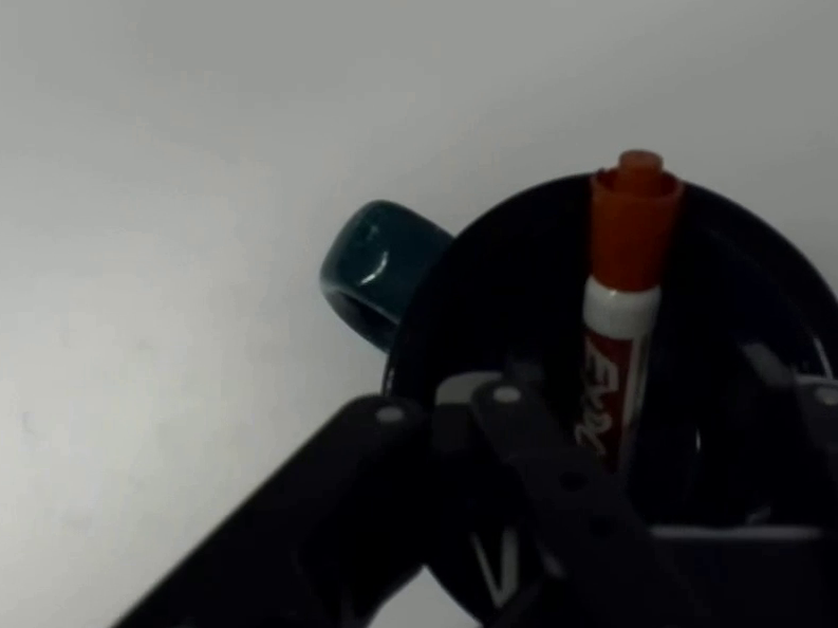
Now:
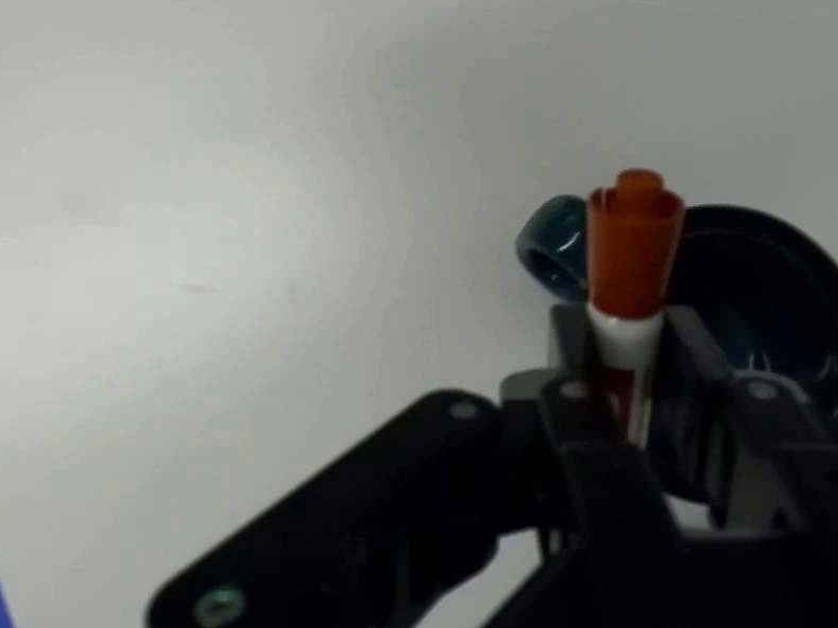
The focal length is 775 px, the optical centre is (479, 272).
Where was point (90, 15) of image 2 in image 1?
out of view
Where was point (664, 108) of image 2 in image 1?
[525, 99]
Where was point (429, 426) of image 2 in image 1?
on the gripper
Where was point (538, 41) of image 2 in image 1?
[350, 38]
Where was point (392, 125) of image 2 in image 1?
[161, 167]
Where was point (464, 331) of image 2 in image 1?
[285, 436]
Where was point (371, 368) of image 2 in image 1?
[151, 512]
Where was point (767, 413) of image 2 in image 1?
on the gripper
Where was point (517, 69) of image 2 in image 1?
[325, 75]
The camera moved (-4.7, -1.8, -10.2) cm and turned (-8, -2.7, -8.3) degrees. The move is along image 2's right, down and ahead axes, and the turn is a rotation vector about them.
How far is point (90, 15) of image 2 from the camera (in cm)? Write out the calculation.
Match in image 1: out of view, so can't triangulate
Depth ≈ 36.8 cm
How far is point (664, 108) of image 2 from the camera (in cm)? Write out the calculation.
Match in image 1: (525, 99)
Lens distortion: small
With the camera's turn undone = (525, 99) rotated by (8, 2.7, 8.3) degrees = (598, -8)
Shift in y = -8 − 108 = -116 px
Pixels from centre = -8 − 272 = -280 px
Depth = (focal length × move down − pixels from centre × move ahead) ÷ shift = (775 × (-1.8) − (-280) × (-10.2)) ÷ (-116) = (-1395 − 2856) ÷ (-116) = -4251 ÷ (-116) = 36.6 cm
